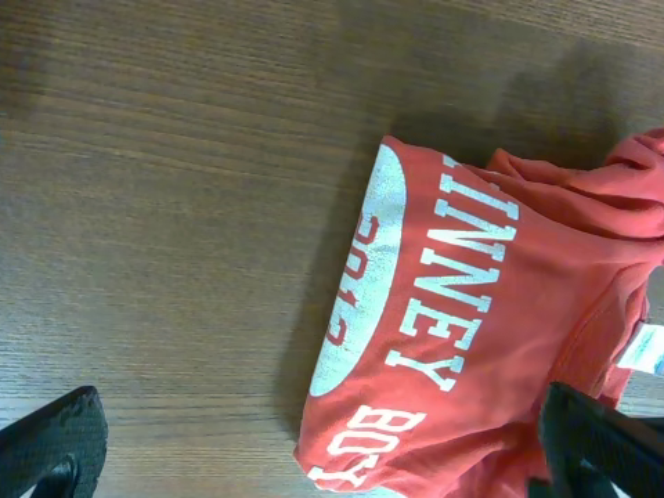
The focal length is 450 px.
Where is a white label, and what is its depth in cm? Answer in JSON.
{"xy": [650, 350], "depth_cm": 29.6}
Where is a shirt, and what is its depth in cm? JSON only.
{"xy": [477, 318], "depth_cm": 24.0}
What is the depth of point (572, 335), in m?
0.26
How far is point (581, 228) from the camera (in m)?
0.24
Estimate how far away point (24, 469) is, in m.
0.07
